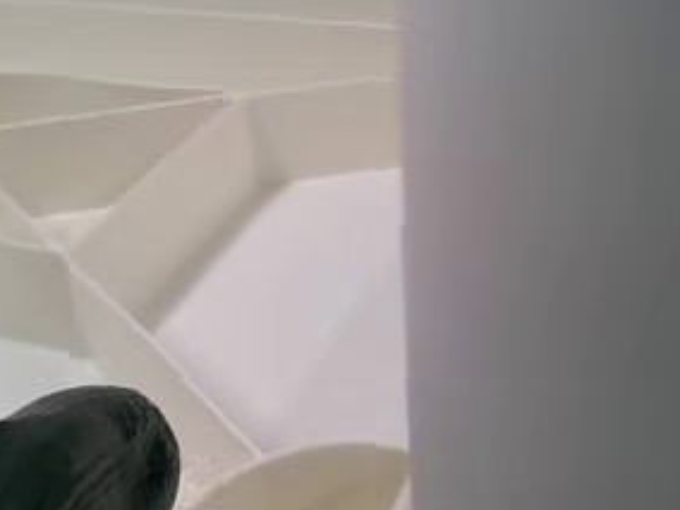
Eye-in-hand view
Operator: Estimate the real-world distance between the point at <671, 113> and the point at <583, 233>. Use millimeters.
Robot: ~8 mm
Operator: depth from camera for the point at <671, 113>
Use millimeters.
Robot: ~46 mm
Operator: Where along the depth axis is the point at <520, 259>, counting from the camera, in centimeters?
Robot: ~5.4 cm
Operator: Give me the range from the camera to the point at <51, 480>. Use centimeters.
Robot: ~7.1 cm
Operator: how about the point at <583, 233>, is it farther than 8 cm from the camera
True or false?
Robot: False
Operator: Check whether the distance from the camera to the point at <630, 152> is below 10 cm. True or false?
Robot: True
